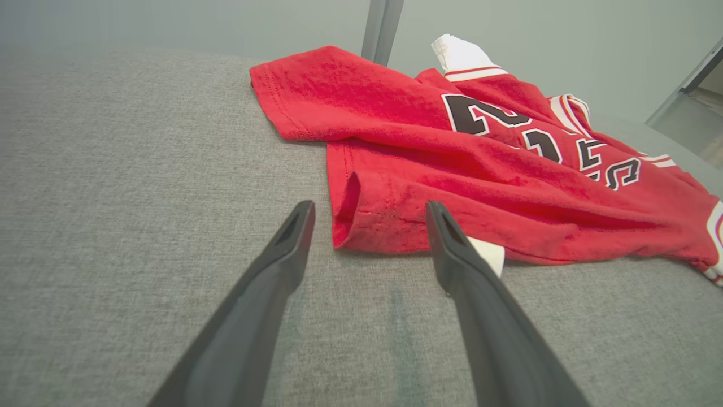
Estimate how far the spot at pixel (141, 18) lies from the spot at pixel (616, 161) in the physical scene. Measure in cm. I'd say 76.5cm.
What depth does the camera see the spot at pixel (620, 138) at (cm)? Roughly 36.1cm.
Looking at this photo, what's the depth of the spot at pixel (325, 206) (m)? The spot at pixel (325, 206) sits about 0.163m away.
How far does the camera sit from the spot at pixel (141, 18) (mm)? That's 505mm.
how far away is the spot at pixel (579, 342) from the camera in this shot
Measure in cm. 13.7cm or so.
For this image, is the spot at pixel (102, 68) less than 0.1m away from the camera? nope
